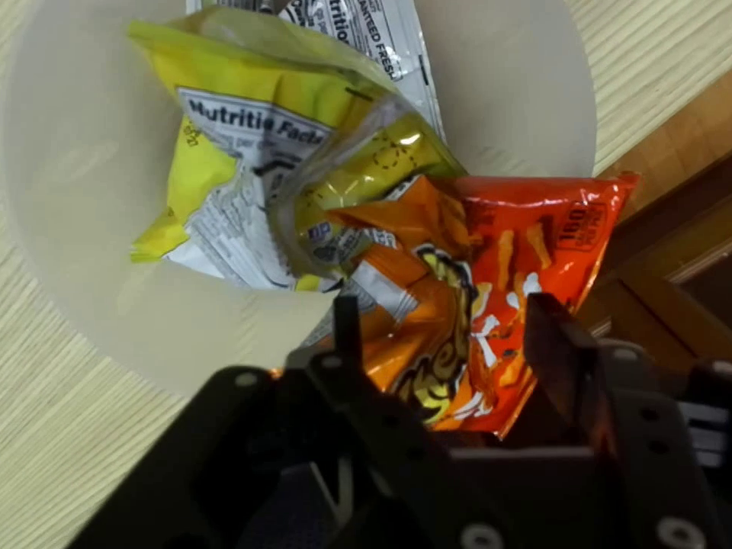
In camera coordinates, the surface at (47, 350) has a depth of 0.310m.
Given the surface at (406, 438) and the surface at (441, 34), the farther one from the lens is the surface at (441, 34).
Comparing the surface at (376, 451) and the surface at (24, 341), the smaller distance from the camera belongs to the surface at (376, 451).
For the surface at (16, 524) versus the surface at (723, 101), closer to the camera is the surface at (16, 524).
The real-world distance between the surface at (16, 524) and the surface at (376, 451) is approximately 0.413m.
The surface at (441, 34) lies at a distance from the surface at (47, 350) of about 0.267m.
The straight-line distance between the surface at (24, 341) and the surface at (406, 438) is 0.292m.
